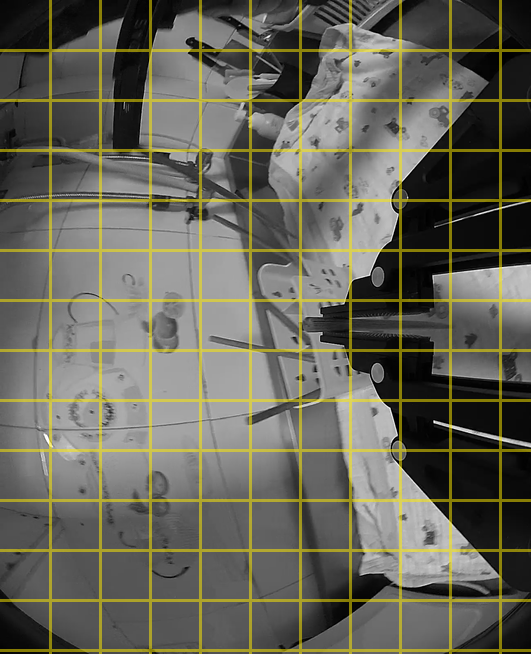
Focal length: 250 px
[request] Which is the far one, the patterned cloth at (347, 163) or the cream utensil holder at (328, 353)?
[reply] The patterned cloth is the more distant one.
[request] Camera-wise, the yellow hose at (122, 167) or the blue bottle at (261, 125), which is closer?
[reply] Looks like the yellow hose.
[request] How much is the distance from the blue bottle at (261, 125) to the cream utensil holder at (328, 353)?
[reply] roughly 532 millimeters
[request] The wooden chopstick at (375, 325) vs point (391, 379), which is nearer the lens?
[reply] Point (391, 379).
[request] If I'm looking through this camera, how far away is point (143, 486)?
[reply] About 241 millimeters from the camera.
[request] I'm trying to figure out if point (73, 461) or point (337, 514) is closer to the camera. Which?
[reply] Should be point (73, 461).
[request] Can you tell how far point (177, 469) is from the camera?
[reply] About 273 millimeters.
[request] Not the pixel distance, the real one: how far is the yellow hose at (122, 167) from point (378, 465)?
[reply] I get 681 millimeters.
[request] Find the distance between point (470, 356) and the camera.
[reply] I'd estimate 218 millimeters.
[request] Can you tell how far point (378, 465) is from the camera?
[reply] The depth is 319 millimeters.
